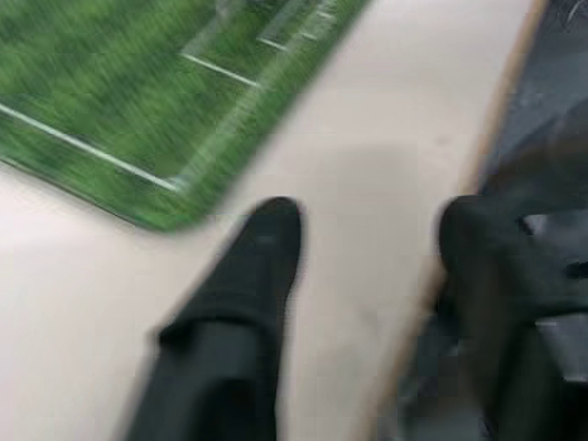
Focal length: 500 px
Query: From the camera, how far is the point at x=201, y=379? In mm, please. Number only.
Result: 70
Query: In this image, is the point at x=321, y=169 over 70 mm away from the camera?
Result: Yes.
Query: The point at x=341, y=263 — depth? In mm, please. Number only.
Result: 138
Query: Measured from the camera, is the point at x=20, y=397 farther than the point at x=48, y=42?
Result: No.
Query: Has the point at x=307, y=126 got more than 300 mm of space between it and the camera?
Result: No.
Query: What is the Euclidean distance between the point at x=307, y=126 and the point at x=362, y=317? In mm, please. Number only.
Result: 67
